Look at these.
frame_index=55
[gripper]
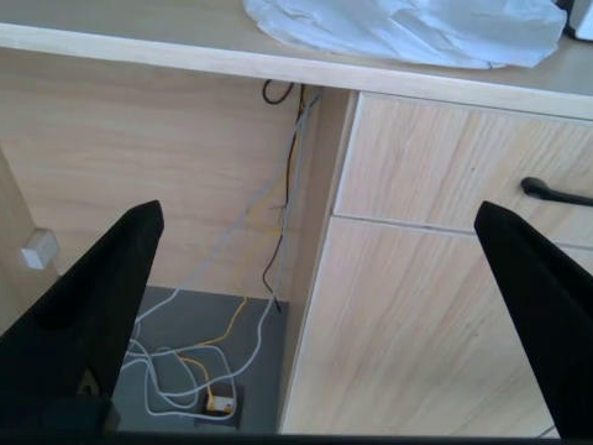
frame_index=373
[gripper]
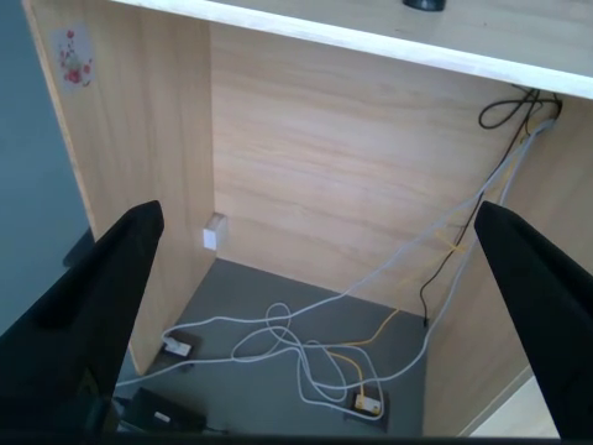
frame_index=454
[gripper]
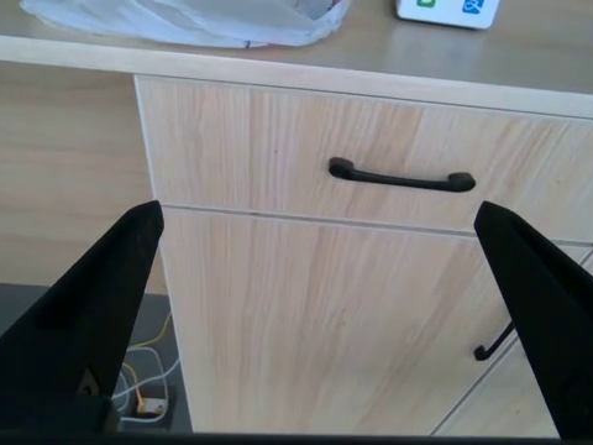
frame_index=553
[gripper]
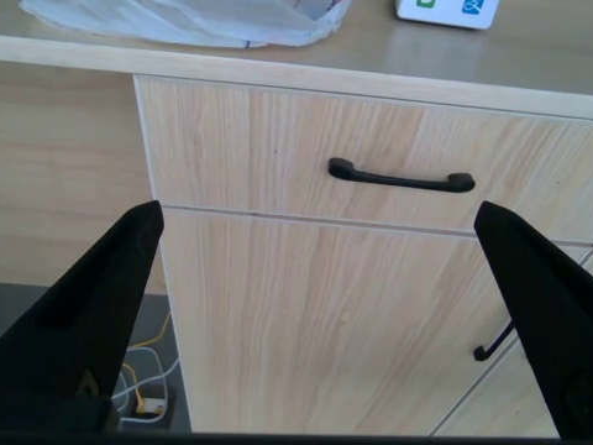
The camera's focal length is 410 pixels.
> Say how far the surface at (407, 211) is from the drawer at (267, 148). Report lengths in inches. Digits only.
5.7
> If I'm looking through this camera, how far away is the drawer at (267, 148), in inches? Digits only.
13.7
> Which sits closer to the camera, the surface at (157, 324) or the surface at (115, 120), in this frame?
surface at (115, 120)
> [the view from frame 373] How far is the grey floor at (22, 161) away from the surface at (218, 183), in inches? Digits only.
37.1
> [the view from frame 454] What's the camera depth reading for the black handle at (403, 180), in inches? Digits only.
13.7
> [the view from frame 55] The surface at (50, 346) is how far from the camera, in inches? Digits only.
2.9
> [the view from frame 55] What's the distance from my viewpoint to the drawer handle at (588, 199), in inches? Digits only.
14.2
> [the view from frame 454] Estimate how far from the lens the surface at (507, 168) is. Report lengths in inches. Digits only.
14.2
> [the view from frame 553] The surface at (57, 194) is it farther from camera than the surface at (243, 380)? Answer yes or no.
yes
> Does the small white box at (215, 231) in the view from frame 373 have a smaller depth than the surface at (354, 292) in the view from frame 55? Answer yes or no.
no
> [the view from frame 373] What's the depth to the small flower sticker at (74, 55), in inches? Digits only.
22.0
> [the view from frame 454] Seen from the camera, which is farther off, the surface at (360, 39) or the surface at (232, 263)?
surface at (232, 263)
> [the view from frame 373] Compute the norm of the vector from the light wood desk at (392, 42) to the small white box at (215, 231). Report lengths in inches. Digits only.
35.8
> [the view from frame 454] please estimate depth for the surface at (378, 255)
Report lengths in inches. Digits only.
17.1
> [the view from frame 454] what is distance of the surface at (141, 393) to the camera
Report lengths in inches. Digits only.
41.7
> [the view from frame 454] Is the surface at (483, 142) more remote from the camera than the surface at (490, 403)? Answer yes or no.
no
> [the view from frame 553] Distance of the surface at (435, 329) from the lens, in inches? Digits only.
20.7
